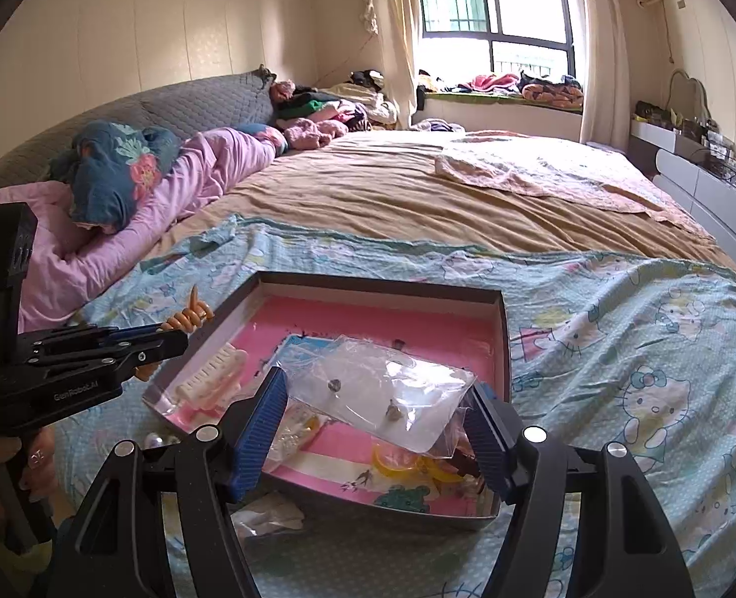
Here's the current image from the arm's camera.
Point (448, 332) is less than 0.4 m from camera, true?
Yep

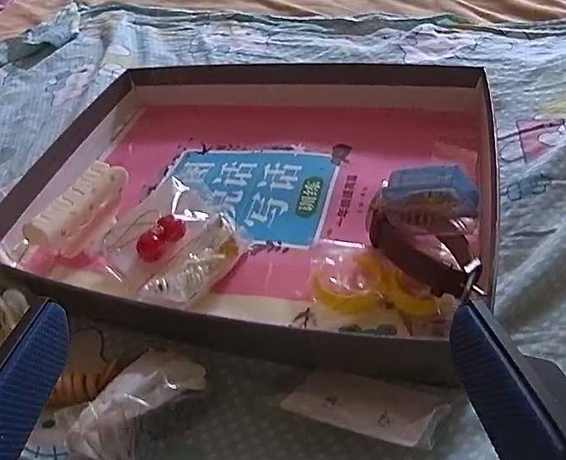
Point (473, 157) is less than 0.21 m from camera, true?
Nope

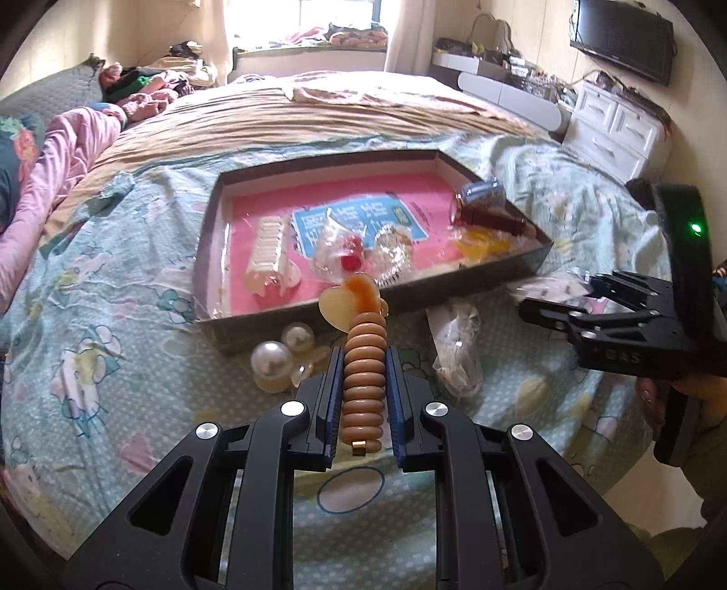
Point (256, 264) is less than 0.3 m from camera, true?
Yep

